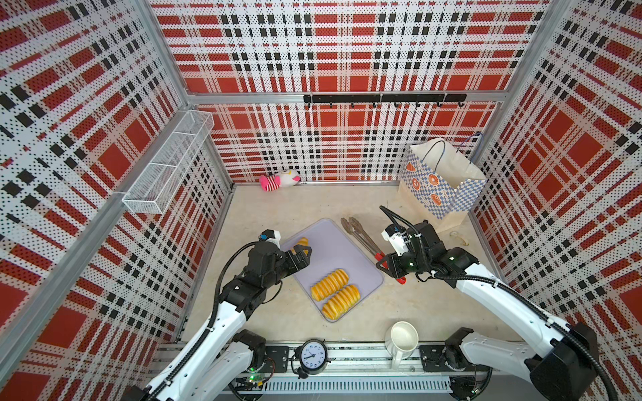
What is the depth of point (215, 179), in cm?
116.0
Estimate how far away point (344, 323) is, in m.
0.816
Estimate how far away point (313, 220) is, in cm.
109.2
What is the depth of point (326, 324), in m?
0.815
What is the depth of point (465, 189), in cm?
90.8
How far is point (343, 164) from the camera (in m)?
1.219
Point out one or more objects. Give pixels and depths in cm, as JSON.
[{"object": "aluminium base rail", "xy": [432, 369], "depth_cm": 72.5}, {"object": "white mug", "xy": [402, 339], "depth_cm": 78.6}, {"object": "black round clock", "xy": [310, 358], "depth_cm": 72.8}, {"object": "blue checkered paper bag", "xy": [439, 178], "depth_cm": 88.0}, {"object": "pink white plush toy", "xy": [268, 183], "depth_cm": 115.1}]
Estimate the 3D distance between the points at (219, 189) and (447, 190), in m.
1.018
